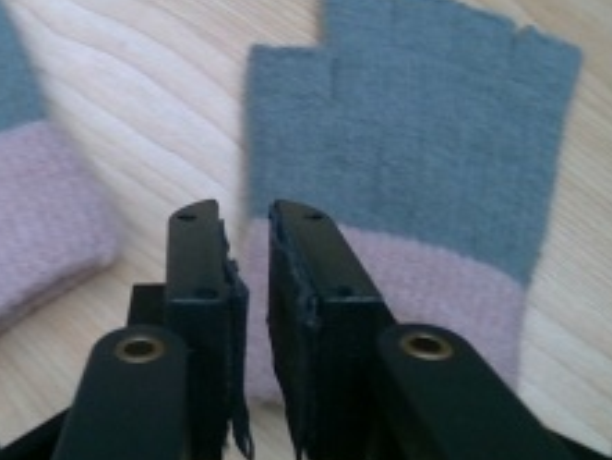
From where this photo was taken, how far away is the surface at (425,361), in centimetres? Digits only. Answer: 7.1
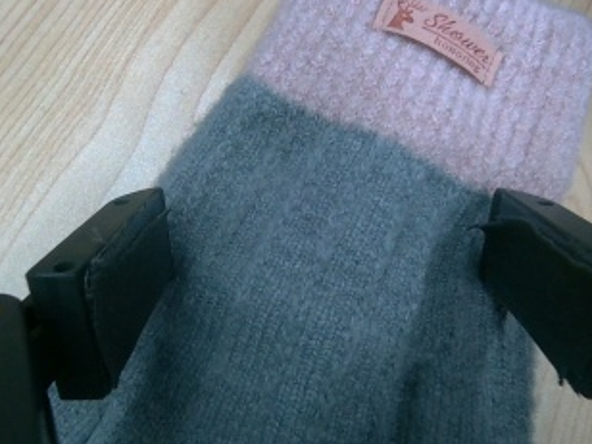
From where this photo was taken, how far away is the surface at (172,425), in centimetres? Digits only. Answer: 8.6
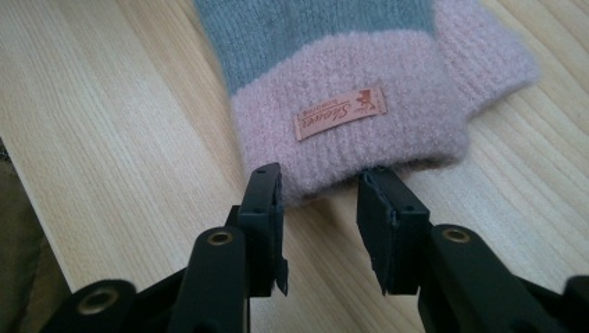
From where this photo was taken, how far away is the surface at (50,74), in centimetres? Digits only. Answer: 15.3
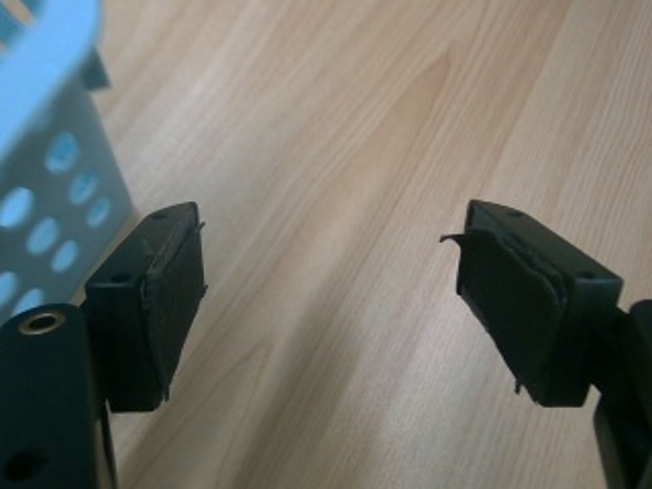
From where this photo was taken, how far away is the surface at (322,78), in centimetres? Digits only. Answer: 17.8
